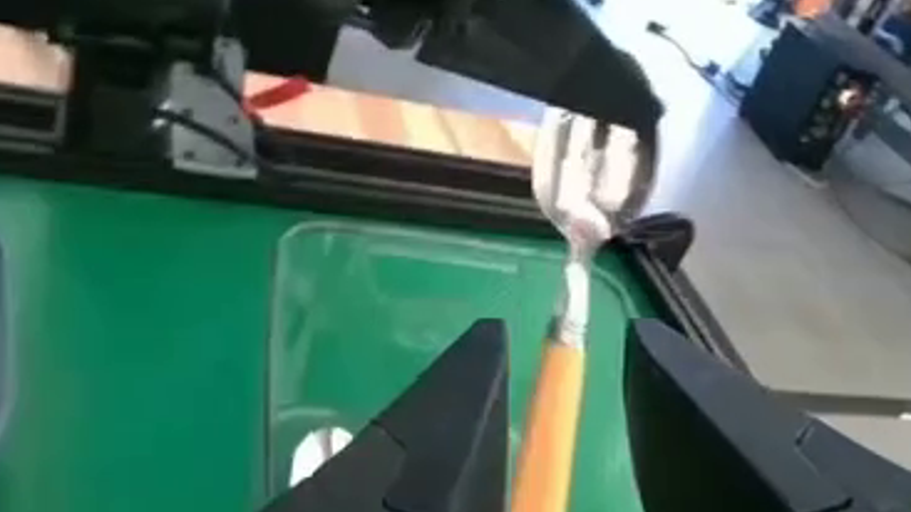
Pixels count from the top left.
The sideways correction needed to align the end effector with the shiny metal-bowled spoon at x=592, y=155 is 1.6 cm to the right.
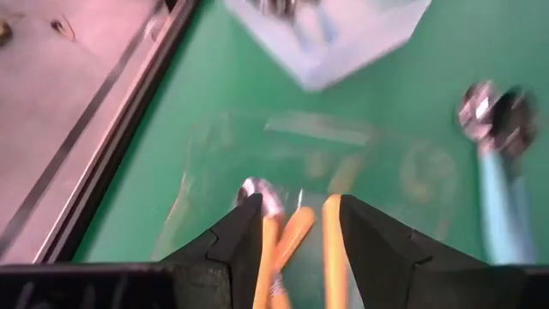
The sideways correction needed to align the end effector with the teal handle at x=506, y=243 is 16.9 cm to the right.
